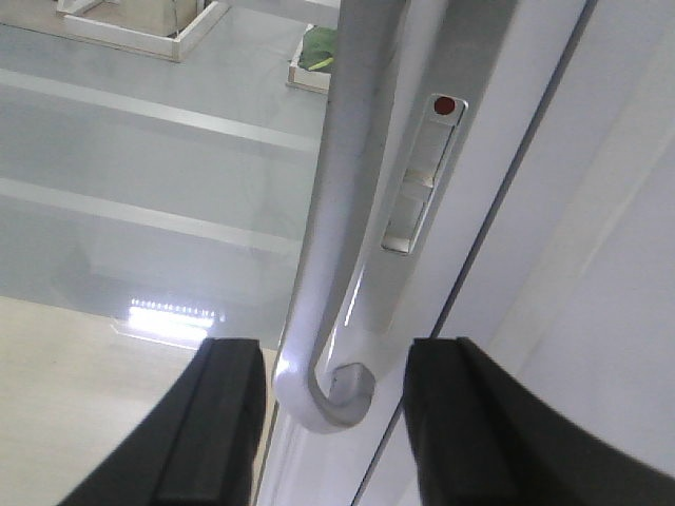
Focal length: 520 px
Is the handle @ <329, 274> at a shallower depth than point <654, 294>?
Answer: yes
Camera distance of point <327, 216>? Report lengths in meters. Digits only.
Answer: 0.216
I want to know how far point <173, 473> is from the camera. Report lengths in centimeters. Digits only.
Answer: 7.2
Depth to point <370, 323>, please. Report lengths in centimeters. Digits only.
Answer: 30.8
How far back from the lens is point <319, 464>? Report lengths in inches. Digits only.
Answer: 14.6
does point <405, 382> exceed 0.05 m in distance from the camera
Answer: yes
